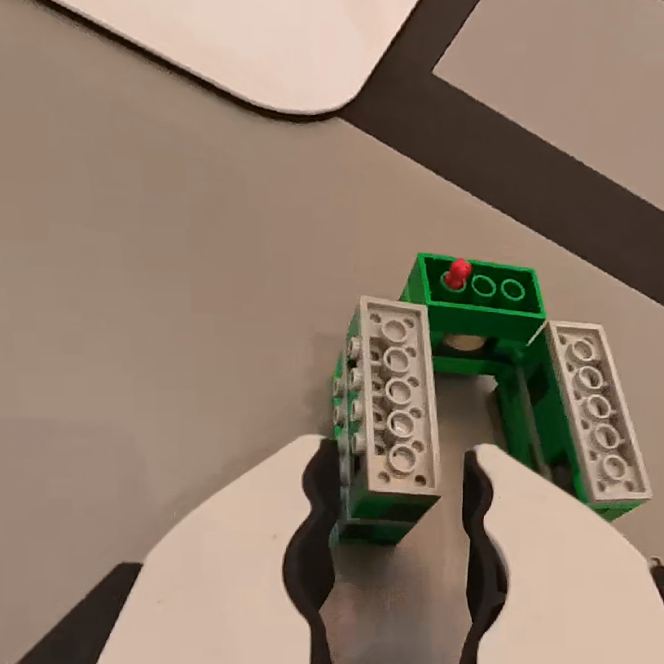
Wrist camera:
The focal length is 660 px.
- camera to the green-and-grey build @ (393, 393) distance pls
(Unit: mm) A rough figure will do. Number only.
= 142
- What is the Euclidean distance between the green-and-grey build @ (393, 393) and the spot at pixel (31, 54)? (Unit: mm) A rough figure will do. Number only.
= 158
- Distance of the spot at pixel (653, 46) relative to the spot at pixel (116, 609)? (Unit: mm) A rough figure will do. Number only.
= 344
